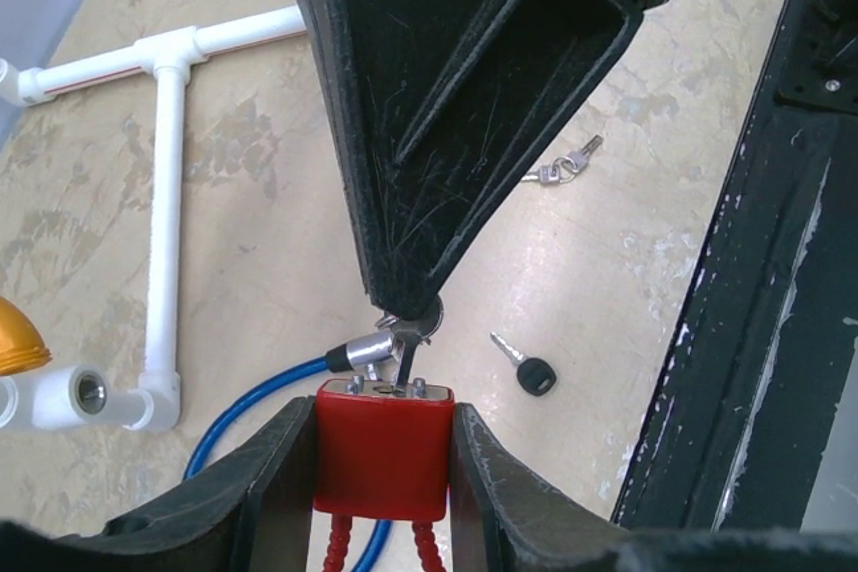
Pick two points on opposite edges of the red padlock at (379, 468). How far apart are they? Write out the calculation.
Actual span: about 3.2 cm
Edges: (376, 518), (386, 382)
Apparent span = sqrt((386 - 376)^2 + (518 - 382)^2) = 136 px
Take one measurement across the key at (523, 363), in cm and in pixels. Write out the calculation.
Actual span: about 6.2 cm
Edges: (492, 332), (549, 389)
Apparent span = sqrt((549 - 492)^2 + (389 - 332)^2) = 81 px
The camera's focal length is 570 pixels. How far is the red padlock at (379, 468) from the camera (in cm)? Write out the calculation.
Depth = focal length * actual span / apparent span = 570 * 3.2 / 136 = 13.4 cm
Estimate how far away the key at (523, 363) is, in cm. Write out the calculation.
Depth = focal length * actual span / apparent span = 570 * 6.2 / 81 = 43.6 cm
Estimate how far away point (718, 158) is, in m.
0.452
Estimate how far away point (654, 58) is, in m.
0.482
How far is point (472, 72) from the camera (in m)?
0.116
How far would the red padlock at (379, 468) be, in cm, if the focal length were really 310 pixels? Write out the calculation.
Depth = focal length * actual span / apparent span = 310 * 3.2 / 136 = 7.3 cm
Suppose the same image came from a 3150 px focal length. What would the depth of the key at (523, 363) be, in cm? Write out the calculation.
Depth = focal length * actual span / apparent span = 3150 * 6.2 / 81 = 241.1 cm
